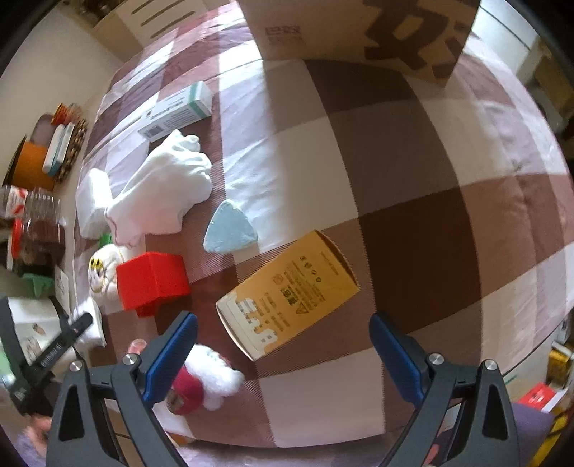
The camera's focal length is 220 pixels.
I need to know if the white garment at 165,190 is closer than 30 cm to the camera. Yep
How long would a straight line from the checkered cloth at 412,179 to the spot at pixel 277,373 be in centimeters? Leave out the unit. 20.2
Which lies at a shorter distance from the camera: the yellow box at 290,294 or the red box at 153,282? yellow box
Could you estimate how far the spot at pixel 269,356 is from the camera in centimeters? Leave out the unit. 17.1
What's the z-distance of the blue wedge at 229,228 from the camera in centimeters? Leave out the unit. 16.2
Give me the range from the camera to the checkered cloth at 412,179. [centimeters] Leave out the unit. 15.8
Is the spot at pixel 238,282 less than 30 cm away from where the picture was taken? Yep
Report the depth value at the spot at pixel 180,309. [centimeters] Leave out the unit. 19.3
